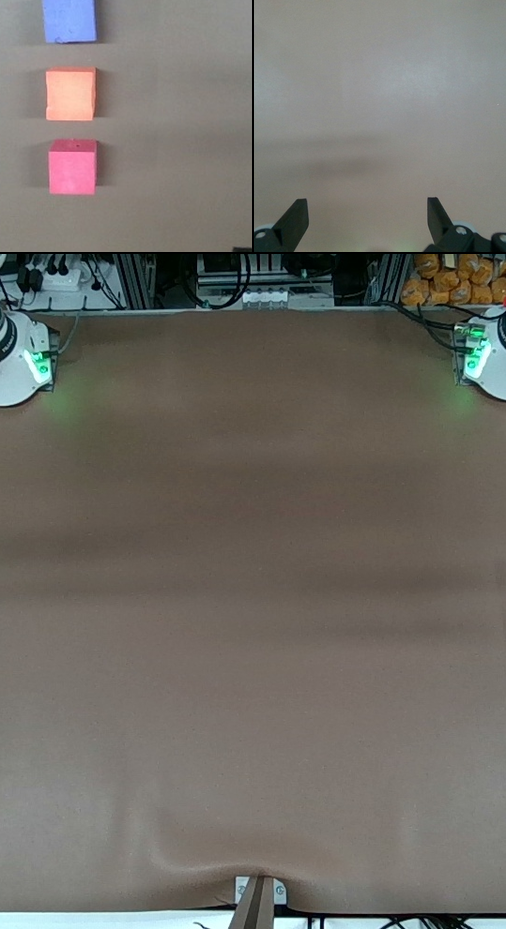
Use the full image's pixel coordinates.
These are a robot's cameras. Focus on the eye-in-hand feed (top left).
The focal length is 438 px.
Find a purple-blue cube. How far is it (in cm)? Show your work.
Pixel: (70, 18)
Edge pixels: (42, 20), (95, 17)
Apparent size = √((95 - 42)² + (20 - 17)²) = 53 px
True size ≈ 6.5 cm
Depth = focal length · true size / apparent size = 438 · 6.5 / 53 = 53.7 cm
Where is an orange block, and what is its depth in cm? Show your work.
Pixel: (72, 92)
Edge pixels: (71, 66), (71, 120)
Apparent size = 120 - 66 = 54 px
True size ≈ 7.0 cm
Depth = focal length · true size / apparent size = 438 · 7.0 / 54 = 56.8 cm
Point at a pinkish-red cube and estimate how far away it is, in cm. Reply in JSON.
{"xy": [74, 168], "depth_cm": 57.2}
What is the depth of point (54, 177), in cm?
57.4
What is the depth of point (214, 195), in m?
0.648
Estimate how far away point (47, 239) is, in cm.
65.1
